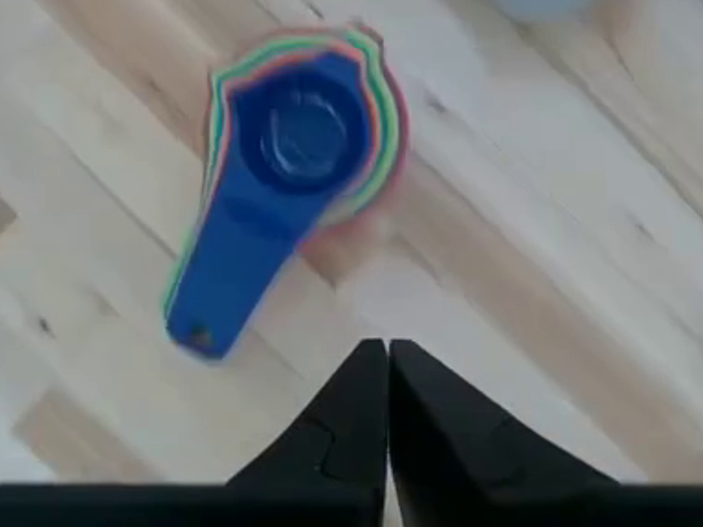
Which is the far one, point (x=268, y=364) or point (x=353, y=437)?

Point (x=268, y=364).

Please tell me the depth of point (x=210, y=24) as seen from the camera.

About 29.4 centimeters.

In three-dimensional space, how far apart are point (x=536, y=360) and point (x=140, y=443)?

About 20.7 centimeters.

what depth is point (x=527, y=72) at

About 29.1 centimeters.

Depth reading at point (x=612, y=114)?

About 29.1 centimeters.

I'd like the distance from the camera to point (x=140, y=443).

About 30.9 centimeters.

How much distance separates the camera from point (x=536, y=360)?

About 30.0 centimeters.

